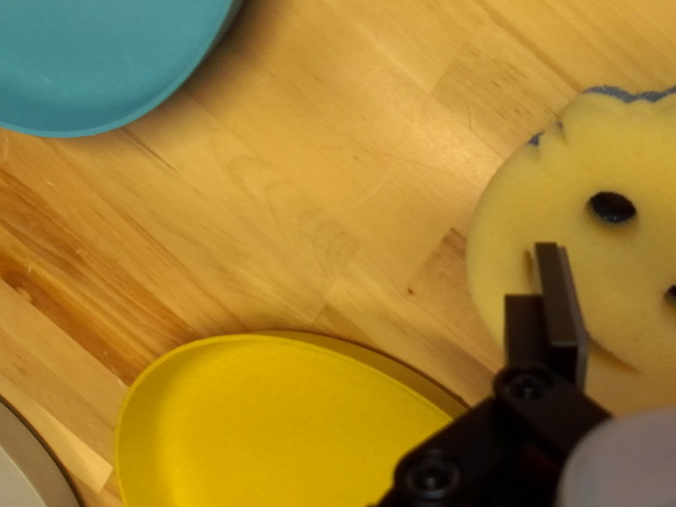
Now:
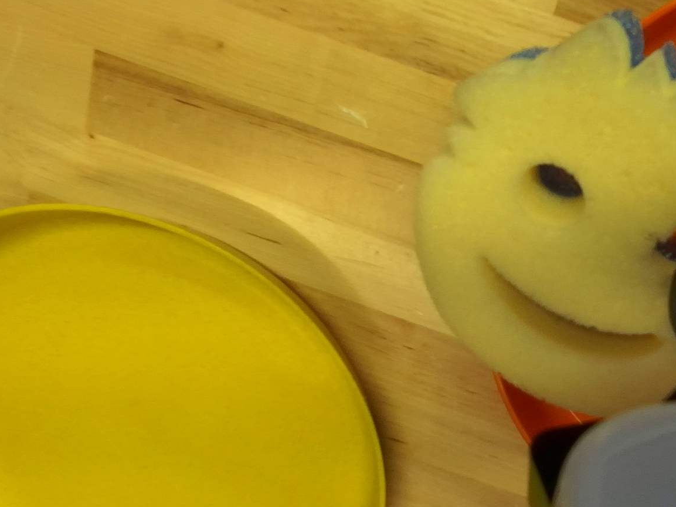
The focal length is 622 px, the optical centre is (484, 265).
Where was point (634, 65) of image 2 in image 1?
moved
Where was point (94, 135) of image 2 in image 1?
[413, 292]
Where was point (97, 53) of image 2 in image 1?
[452, 231]
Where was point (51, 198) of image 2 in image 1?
[344, 318]
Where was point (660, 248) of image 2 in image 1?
moved
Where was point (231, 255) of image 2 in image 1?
hidden
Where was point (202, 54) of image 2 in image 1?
hidden
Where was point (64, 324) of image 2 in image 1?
[308, 414]
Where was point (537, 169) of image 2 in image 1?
moved
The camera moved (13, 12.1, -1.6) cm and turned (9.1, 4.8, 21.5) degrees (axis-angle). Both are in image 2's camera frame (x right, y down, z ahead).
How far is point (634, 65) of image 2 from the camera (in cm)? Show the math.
Same point in image 1: it moved, so can't triangulate
Depth ≈ 13.1 cm
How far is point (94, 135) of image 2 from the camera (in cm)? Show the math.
Same point in image 1: (413, 292)
Lens distortion: small
Corrected for the turn = (413, 292) rotated by (-9.1, -4.8, -21.5) degrees = (393, 426)
Disparity in x = 393 - 94 = 299 px
Pixels from centre = 393 - 484 = -91 px
Depth = (focal length * move right - pixels from centre * move ahead) / disparity = (622 * 13 - (-91) * (-1.6)) / 299 = (8086 - 145.6) / 299 = 7940.4 / 299 = 26.6 cm
